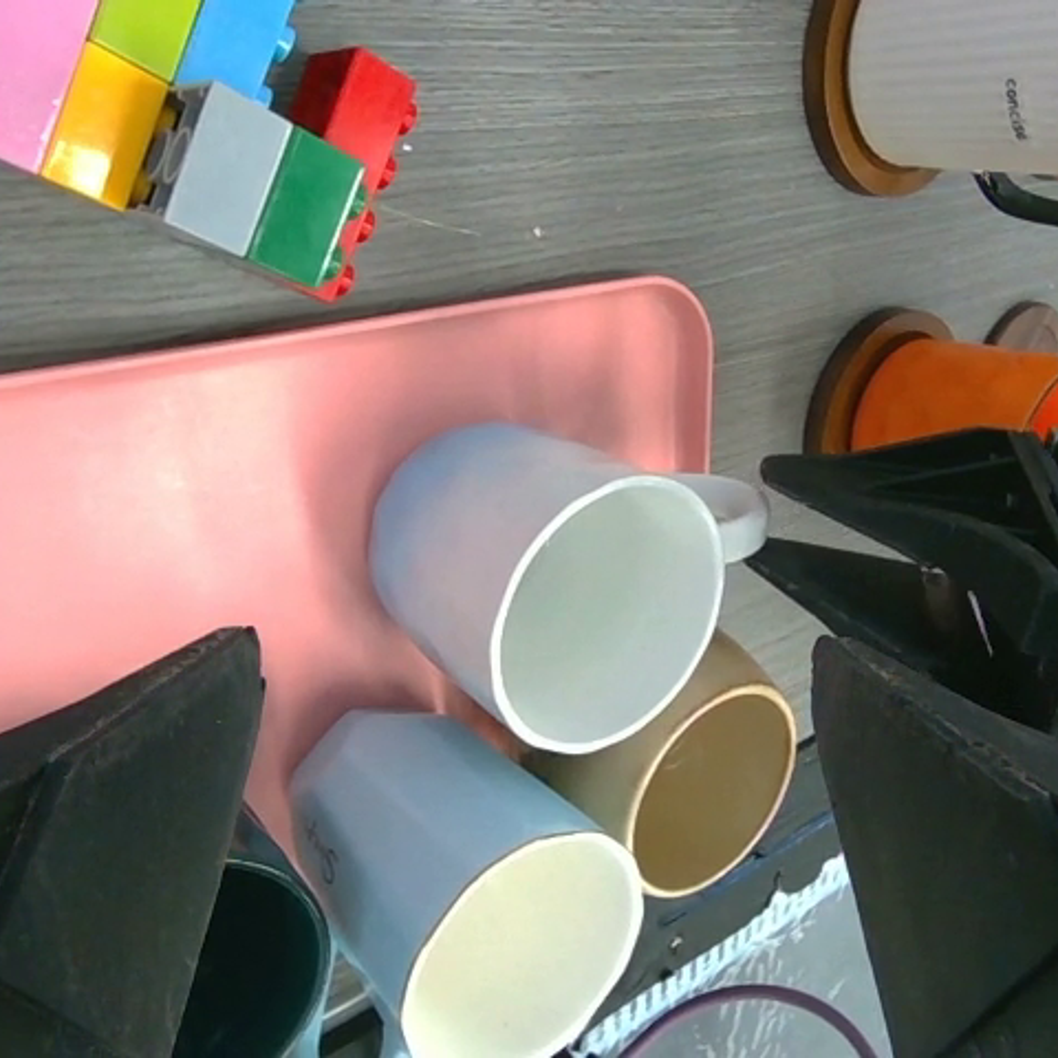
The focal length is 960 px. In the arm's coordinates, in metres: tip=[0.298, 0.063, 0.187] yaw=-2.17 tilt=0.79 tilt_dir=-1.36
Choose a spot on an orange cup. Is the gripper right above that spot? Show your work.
Orange cup: pixel (948, 386)
Going straight down, the gripper lands at: (207, 438)
Offset right in the image ~ 0.304 m
Offset up in the image ~ -0.008 m (measured in the arm's xy plane; from this camera angle, the point appears above the landing spot)
Image right, in the arm's axes = (cos(yaw), sin(yaw)) = (cos(-2.17), sin(-2.17)) = (-0.564, -0.826)
Image up, in the arm's axes = (-sin(yaw), cos(yaw)) = (0.826, -0.564)
Move = offset right * image right + offset up * image up = 0.304 * (-0.564, -0.826) + (-0.008) * (0.826, -0.564) = (-0.178, -0.247) m
Target = tip + move = (0.298, 0.063) + (-0.178, -0.247) = (0.120, -0.184) m
Distance to move = sqrt((-0.178)**2 + (-0.247)**2) = 0.304 m
Lined up (within 0.02 m)? 0.304 >= 0.02, so no
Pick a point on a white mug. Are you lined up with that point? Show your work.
White mug: pixel (591, 611)
Going straight down, the gripper lands at: (207, 438)
Offset right in the image ~ 0.105 m
Offset up in the image ~ -0.063 m
Image right, in the arm's axes = (cos(yaw), sin(yaw)) = (cos(-2.17), sin(-2.17)) = (-0.564, -0.826)
Image up, in the arm's axes = (-sin(yaw), cos(yaw)) = (0.826, -0.564)
Move = offset right * image right + offset up * image up = 0.105 * (-0.564, -0.826) + (-0.063) * (0.826, -0.564) = (-0.111, -0.051) m
Target = tip + move = (0.298, 0.063) + (-0.111, -0.051) = (0.187, 0.012) m
Distance to move = sqrt((-0.111)**2 + (-0.051)**2) = 0.122 m
Lined up (within 0.02 m)? 0.122 >= 0.02, so no
